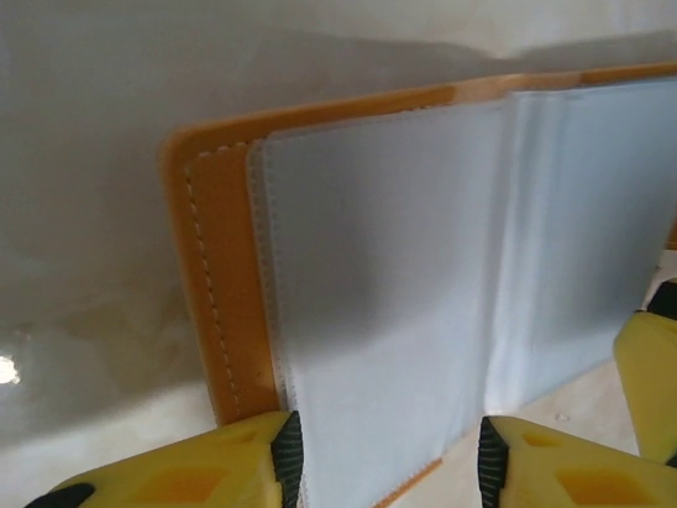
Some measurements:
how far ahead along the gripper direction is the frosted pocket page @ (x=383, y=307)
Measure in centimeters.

The forward offset of the frosted pocket page @ (x=383, y=307) from the gripper's fingertips along the tool axis is 2.0 cm.

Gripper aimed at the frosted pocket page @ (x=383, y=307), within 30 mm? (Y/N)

Y

